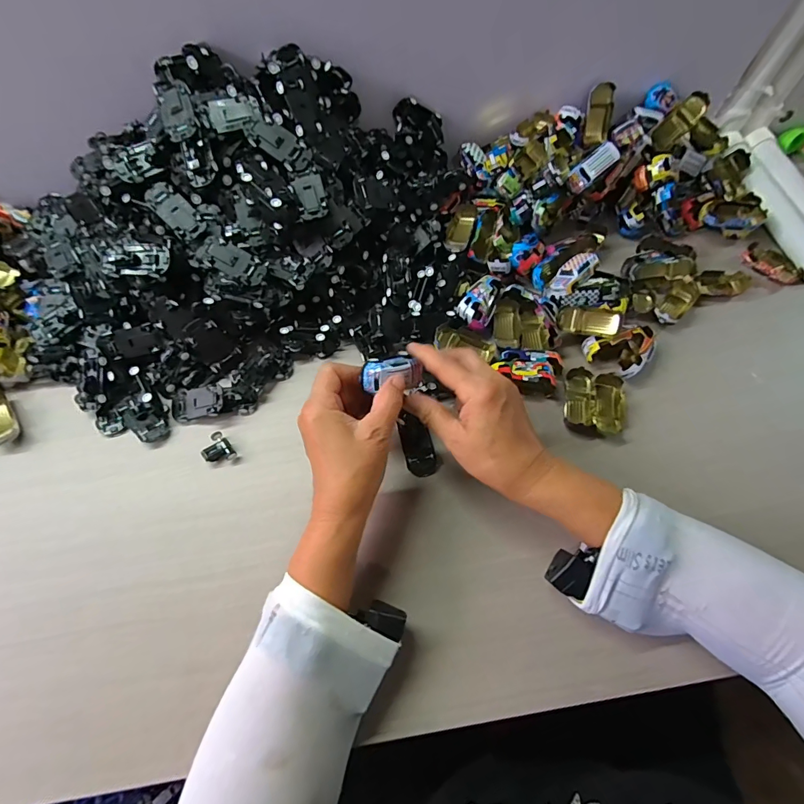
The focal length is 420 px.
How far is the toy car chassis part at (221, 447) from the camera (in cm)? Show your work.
Edge pixels: (212, 433), (231, 460)
True size ≈ 3.2 cm
Size in pixels = √((231 − 212)² + (460 − 433)²) = 33 px
Depth = focal length × true size ÷ size in pixels = 420 × 3.2 ÷ 33 = 40.7 cm
